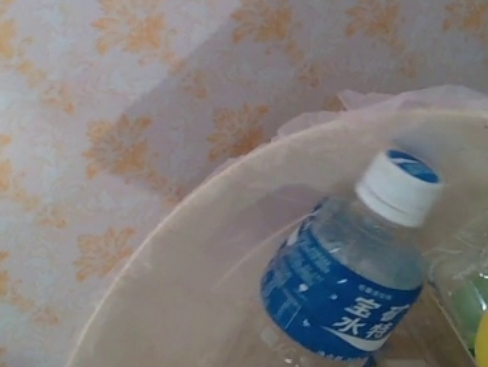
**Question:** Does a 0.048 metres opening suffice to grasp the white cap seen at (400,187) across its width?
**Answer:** Yes

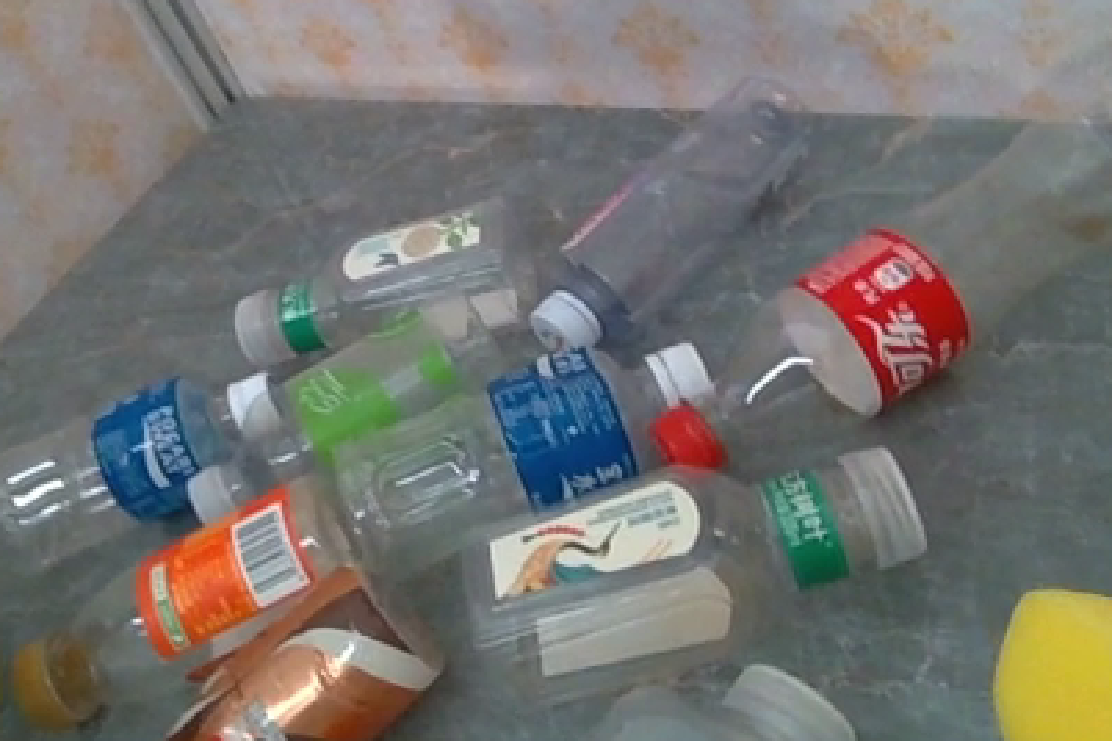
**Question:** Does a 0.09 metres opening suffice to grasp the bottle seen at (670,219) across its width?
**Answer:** Yes

